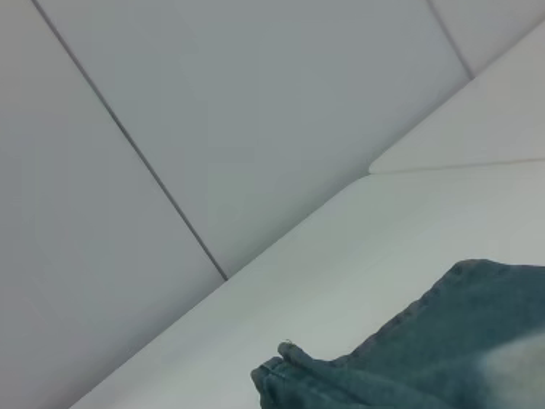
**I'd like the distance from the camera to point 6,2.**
32.9 in

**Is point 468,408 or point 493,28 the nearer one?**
point 468,408

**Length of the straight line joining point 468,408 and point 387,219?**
14.2 in

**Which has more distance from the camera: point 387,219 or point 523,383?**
point 387,219

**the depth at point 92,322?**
36.0 in

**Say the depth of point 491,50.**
42.6 in

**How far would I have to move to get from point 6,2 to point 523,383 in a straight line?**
23.5 in

